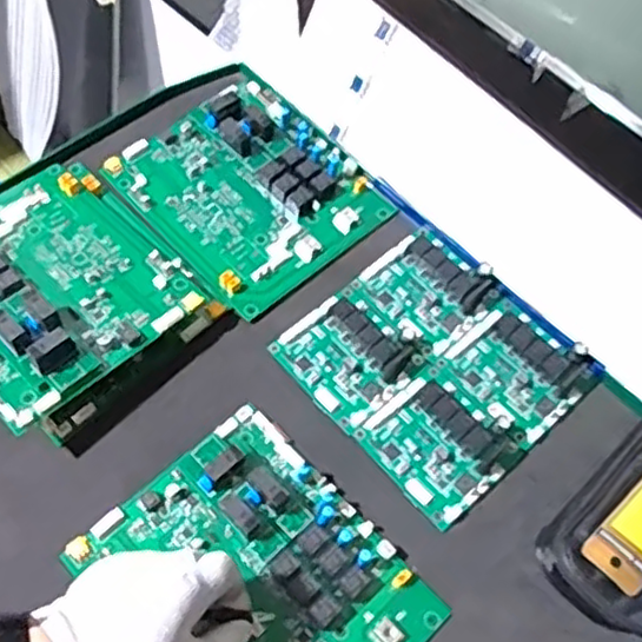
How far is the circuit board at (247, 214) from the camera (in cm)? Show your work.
Opposite edges: (178, 119), (322, 271)
True span ≈ 18.2 cm
Apparent span = √((322 - 178)² + (271 - 119)²) = 209 px
Focal length ≈ 760 px
Depth = focal length × true span / apparent span = 760 × 18.2 / 209 = 66.2 cm
